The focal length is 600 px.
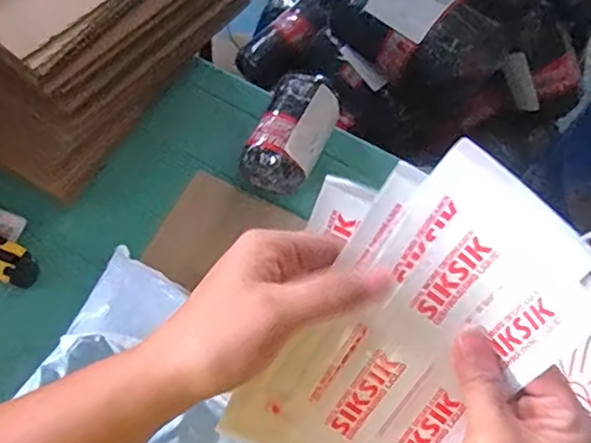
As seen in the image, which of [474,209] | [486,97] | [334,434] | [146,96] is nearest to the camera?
[474,209]

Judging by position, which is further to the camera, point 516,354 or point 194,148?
point 194,148

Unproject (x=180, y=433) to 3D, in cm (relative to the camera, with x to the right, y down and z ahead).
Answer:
(-10.2, 18.7, 52.7)

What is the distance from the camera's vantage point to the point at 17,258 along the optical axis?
63.5 centimetres

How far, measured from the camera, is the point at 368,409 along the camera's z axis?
1.075 feet

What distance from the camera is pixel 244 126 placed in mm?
728

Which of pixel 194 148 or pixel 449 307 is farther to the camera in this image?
pixel 194 148

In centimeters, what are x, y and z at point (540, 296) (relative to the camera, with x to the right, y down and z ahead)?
(11.7, 3.6, 28.9)

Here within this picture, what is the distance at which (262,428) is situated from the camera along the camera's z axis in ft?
1.085

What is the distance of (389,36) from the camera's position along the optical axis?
842 mm

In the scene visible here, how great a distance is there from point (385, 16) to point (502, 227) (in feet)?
2.013

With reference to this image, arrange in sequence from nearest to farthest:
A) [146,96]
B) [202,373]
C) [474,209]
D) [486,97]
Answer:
[202,373] < [474,209] < [146,96] < [486,97]

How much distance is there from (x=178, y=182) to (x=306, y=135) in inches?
6.42

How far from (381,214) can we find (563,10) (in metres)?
0.730

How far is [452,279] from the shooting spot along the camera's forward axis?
12.28 inches

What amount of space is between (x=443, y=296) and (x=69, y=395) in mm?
193

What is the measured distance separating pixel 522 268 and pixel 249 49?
2.778 ft

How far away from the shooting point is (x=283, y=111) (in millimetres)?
675

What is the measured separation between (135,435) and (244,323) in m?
0.079

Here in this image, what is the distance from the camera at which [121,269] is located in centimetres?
63.7

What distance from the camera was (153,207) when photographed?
69.8 centimetres

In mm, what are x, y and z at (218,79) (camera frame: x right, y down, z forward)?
(-93, -173, 726)

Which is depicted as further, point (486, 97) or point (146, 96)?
point (486, 97)
